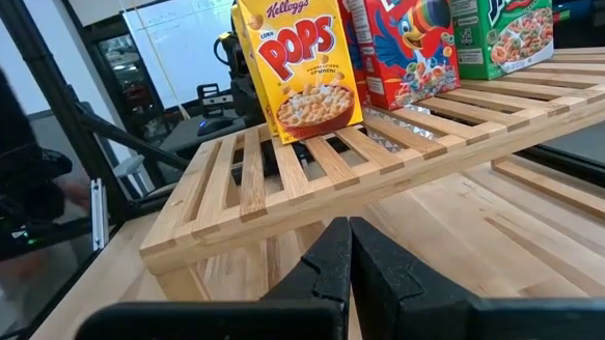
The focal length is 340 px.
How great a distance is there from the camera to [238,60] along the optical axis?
601 millimetres

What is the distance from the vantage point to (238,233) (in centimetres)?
18.8

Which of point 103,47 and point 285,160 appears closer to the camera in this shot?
point 285,160

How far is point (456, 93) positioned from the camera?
0.948ft

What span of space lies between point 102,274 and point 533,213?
0.62 metres

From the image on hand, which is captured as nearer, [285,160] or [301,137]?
[285,160]

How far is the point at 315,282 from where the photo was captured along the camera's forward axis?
63 mm

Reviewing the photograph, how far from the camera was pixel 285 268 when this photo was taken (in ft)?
1.36

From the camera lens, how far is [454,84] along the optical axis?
0.983ft

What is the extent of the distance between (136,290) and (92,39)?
2.94 meters

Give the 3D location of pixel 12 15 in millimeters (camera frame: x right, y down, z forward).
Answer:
(-498, -267, 602)

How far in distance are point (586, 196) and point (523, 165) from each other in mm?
114

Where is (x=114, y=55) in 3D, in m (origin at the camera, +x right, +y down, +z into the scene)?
(-1.517, -0.928, 2.781)

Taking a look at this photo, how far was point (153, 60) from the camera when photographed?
9.142 ft

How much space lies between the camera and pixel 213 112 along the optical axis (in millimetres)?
592

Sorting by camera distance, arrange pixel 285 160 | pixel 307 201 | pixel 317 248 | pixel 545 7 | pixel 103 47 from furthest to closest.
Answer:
pixel 103 47
pixel 545 7
pixel 285 160
pixel 307 201
pixel 317 248

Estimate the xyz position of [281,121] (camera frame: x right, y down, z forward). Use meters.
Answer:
(-0.017, -0.040, 0.278)

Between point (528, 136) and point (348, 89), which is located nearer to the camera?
point (528, 136)

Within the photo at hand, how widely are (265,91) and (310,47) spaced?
0.164 feet

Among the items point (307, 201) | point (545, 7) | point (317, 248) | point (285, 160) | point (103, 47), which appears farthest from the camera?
point (103, 47)

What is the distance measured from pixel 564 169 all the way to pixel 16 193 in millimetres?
1027

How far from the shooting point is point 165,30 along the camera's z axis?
8.932ft

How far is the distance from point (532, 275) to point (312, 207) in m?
0.24
